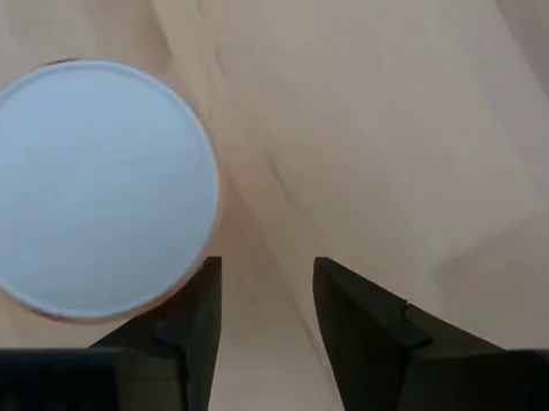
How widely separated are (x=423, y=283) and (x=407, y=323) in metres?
0.07

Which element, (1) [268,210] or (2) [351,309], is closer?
(2) [351,309]

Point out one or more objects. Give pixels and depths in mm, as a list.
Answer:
- round white cap (88, 187): 63 mm

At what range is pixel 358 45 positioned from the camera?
13.7cm

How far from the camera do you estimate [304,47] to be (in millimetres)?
134

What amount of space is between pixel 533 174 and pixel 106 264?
14.8 centimetres

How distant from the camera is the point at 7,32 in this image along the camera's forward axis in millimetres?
122

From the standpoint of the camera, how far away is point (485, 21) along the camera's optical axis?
0.14 metres

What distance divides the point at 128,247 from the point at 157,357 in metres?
0.03

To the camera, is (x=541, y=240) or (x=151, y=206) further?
(x=541, y=240)

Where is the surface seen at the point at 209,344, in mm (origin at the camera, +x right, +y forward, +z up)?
(-14, 81, -31)

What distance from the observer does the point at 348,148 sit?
0.14 m

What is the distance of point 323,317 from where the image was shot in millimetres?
99

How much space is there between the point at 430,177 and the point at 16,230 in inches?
5.02

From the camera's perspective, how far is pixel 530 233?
0.465 ft

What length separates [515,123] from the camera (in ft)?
0.47

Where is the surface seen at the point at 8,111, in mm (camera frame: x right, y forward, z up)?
(-46, 60, 17)
